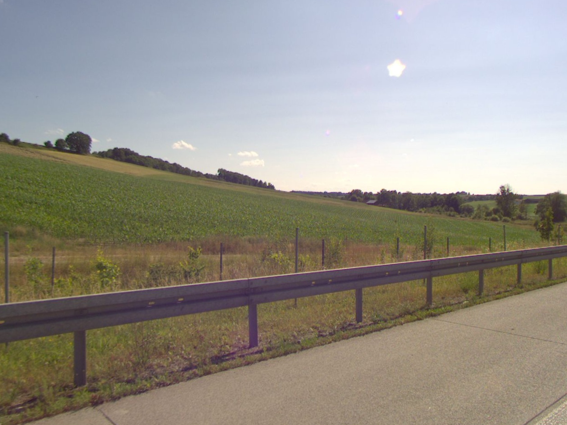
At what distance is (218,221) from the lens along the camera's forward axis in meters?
50.4

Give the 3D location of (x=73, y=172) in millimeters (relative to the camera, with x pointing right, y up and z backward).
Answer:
(-36936, 6757, -78788)

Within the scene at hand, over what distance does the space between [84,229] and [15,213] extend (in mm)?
7839

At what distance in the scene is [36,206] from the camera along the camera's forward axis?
4156 cm

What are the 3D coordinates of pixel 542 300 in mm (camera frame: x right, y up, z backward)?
(4638, -1521, -8283)

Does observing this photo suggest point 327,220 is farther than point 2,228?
Yes

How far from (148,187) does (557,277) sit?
71551 mm

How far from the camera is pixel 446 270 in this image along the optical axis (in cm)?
828

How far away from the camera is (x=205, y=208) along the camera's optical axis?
194 feet

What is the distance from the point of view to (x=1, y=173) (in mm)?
60566

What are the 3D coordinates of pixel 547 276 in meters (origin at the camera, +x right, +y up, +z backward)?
(6.82, -1.59, -11.97)

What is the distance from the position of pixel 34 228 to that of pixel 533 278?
1155 inches

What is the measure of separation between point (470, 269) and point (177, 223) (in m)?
37.5

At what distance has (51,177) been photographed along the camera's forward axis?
66.4 m

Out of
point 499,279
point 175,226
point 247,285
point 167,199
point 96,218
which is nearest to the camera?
point 247,285

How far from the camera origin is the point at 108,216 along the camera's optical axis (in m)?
39.4

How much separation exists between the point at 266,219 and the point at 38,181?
30106 millimetres

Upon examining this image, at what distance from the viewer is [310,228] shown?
188ft

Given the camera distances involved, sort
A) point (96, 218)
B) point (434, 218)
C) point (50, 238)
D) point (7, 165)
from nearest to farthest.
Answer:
point (434, 218) → point (50, 238) → point (96, 218) → point (7, 165)

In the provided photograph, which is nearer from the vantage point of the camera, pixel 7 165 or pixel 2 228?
pixel 2 228

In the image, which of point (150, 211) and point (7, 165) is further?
point (7, 165)

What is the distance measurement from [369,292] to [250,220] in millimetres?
44943

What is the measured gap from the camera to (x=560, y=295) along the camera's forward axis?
29.2ft
